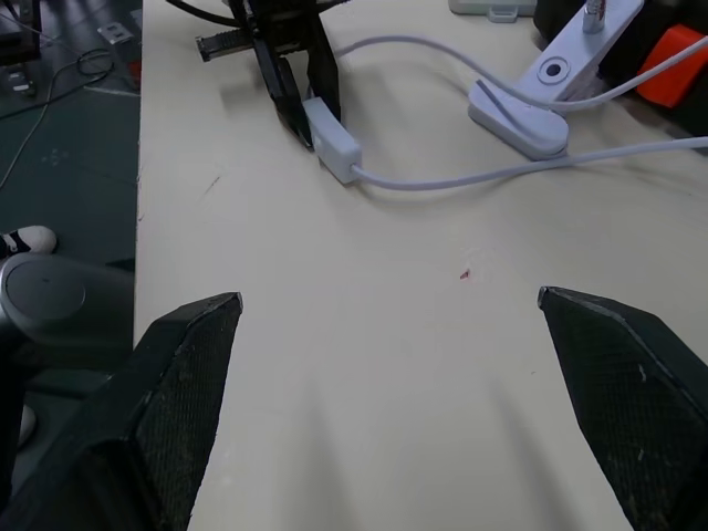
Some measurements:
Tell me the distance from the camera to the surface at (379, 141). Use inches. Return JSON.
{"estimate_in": 11.2}
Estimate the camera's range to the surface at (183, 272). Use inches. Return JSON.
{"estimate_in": 9.0}
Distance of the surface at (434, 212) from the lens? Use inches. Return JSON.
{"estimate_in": 9.9}
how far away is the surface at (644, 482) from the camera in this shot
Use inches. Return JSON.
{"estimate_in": 2.6}
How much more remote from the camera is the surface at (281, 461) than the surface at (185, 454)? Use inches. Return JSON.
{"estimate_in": 4.3}
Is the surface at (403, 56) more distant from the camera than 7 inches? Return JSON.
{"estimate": true}
